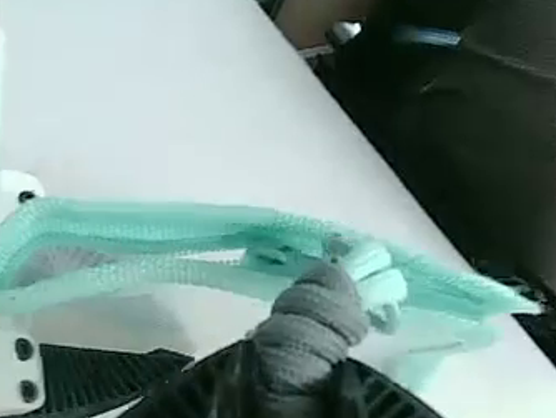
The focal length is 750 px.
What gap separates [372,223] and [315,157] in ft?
0.201

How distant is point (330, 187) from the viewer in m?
0.523

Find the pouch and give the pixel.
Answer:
[187,252]

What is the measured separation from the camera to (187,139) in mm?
473

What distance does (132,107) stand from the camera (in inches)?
18.20

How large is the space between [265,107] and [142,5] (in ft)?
0.350

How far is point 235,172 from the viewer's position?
0.481 meters

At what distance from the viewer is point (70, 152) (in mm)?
418

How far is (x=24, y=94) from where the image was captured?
1.388ft

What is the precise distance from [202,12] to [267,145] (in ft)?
0.381

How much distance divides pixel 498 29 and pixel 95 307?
41.3 cm

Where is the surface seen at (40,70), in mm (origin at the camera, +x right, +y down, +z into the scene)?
(-135, -79, 439)

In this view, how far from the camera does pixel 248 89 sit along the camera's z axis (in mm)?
532

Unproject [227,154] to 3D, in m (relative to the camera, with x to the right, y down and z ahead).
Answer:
(-0.032, -0.035, 0.485)

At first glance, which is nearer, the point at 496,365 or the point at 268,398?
the point at 268,398

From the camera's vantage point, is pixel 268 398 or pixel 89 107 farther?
pixel 89 107

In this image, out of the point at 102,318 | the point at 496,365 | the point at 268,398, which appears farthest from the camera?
the point at 496,365

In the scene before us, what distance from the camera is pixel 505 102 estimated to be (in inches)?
24.74
